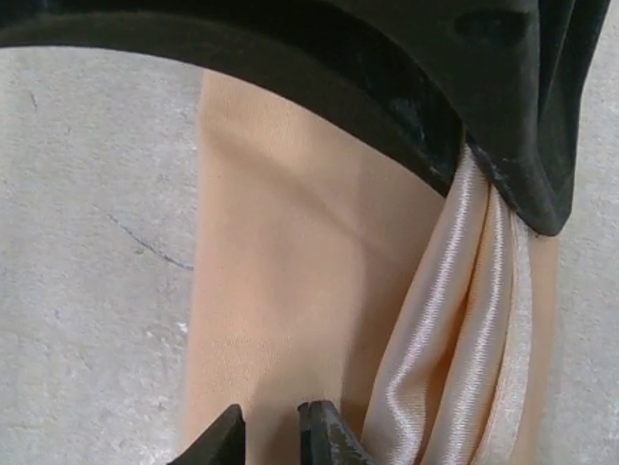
- Left or right: where is the cloth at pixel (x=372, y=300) relative to the jaws?
- right
- How far in front of the tool tip does the cloth sit along the tool axis, ignoring sideways offset?
- ~3.0 cm
